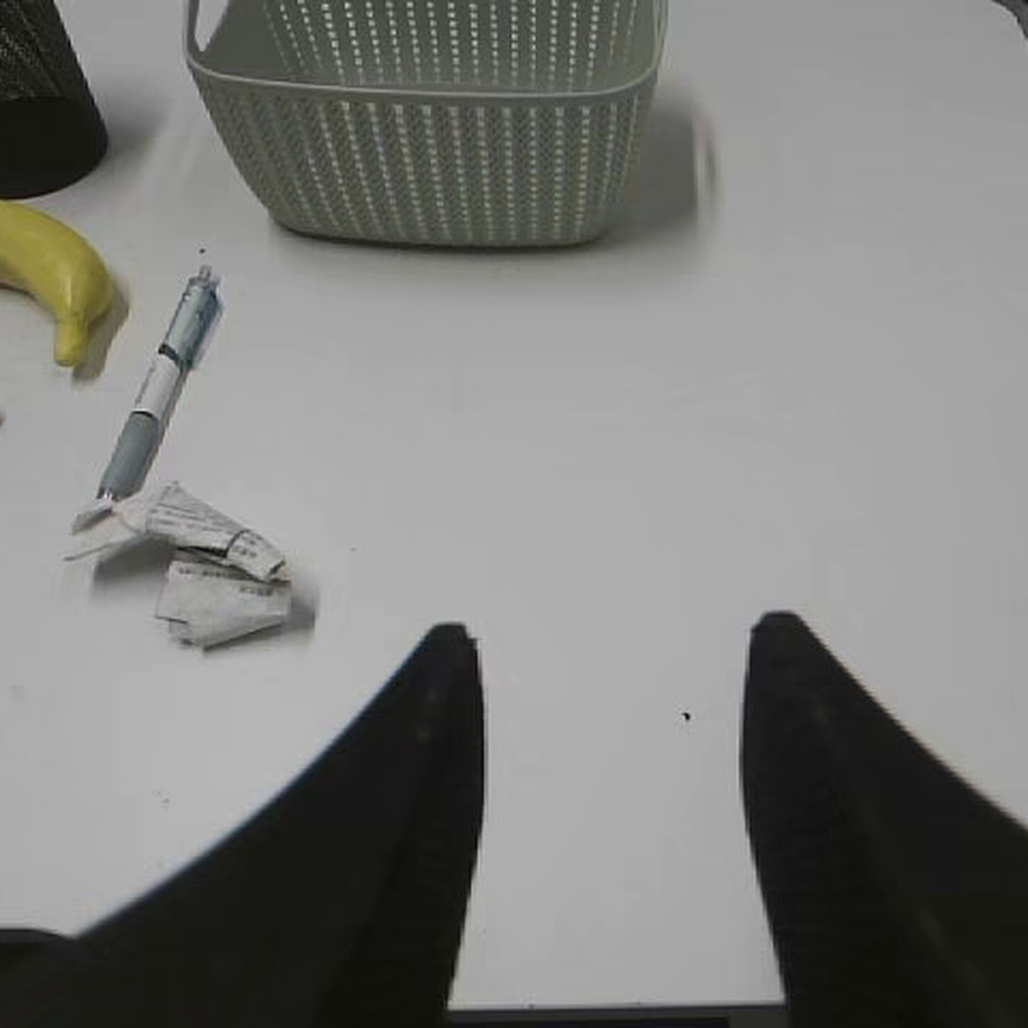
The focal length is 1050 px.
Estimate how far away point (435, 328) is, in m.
0.47
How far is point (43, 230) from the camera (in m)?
0.47
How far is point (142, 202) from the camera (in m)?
0.52
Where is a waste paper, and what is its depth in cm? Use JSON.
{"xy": [191, 568], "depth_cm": 37.2}
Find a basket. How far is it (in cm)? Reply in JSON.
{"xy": [433, 110], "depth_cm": 43.1}
